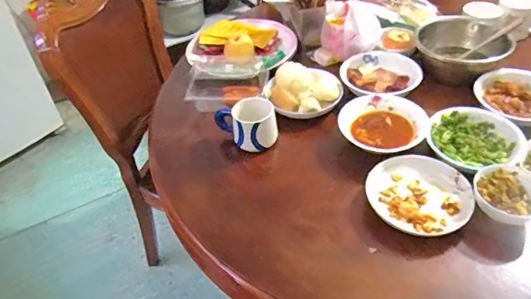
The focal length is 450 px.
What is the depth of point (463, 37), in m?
1.01
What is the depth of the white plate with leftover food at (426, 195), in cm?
82.0
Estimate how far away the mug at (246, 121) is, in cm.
93.2
